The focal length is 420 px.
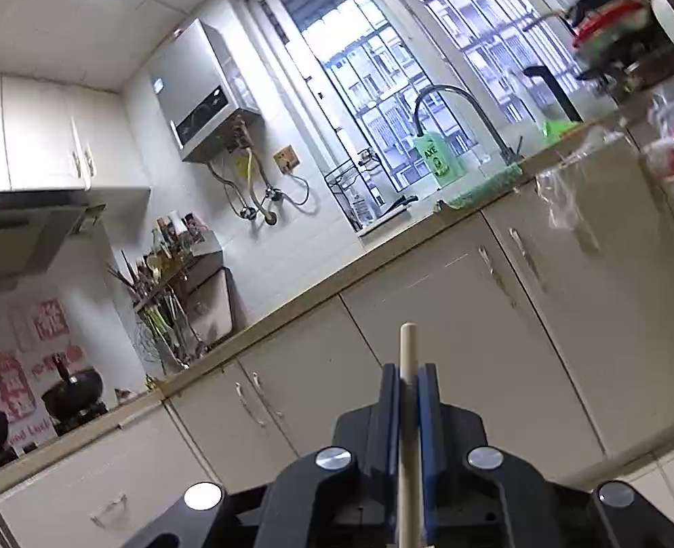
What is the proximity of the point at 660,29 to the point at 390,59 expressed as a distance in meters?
0.93

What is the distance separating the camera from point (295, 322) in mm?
1020

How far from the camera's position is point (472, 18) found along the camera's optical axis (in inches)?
49.14

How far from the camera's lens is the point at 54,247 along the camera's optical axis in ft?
4.59

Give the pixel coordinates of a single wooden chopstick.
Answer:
(409, 500)

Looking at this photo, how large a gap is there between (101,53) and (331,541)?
2.05 meters

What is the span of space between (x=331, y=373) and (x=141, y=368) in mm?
1129

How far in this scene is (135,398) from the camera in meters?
1.16

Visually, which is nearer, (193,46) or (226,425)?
(226,425)

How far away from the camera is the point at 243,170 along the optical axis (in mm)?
1543

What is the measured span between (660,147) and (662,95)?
0.12 meters

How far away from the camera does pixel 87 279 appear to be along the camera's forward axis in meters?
1.67

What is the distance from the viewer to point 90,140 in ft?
4.97

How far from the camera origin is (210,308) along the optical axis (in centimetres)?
158.4

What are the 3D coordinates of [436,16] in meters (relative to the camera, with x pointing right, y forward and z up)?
(0.326, 1.295, 0.951)

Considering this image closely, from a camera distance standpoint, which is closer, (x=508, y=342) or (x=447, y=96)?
(x=508, y=342)

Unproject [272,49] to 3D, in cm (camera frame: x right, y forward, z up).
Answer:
(-28.8, 149.0, 88.9)

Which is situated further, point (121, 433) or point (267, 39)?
point (267, 39)
